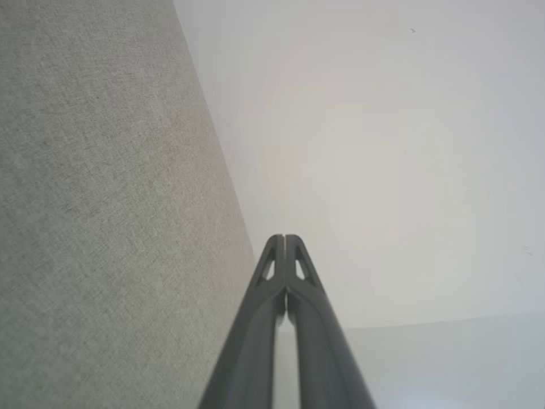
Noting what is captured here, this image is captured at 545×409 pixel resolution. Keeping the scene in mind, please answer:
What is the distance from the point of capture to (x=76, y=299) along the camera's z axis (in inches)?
6.12

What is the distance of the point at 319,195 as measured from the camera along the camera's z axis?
2.071 feet

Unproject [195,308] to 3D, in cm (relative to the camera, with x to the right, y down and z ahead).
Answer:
(-6.9, 9.4, 25.8)

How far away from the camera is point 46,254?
144 millimetres

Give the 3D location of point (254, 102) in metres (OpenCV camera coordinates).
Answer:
(-0.035, -0.205, 0.556)

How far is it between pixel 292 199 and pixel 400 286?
36.2 cm

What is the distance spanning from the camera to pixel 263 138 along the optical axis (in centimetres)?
59.1

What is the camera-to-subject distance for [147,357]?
197 mm

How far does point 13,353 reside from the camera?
0.411 ft

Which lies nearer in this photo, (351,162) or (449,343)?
(351,162)

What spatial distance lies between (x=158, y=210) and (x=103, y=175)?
55 mm

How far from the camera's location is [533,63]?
0.382 m

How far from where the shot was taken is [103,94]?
194 millimetres

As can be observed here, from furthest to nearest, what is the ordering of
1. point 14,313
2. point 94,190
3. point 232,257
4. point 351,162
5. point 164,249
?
point 351,162, point 232,257, point 164,249, point 94,190, point 14,313

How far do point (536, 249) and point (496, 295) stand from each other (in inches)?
6.13

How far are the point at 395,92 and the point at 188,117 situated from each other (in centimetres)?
36.4

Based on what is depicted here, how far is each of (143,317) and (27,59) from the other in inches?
6.63

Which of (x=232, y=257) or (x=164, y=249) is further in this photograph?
(x=232, y=257)

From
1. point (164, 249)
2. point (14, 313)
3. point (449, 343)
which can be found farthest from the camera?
point (449, 343)

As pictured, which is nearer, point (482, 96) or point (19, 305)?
point (19, 305)

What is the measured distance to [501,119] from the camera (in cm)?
43.8

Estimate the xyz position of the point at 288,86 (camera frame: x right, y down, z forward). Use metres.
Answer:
(0.030, -0.227, 0.527)

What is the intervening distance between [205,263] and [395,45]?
0.441 meters
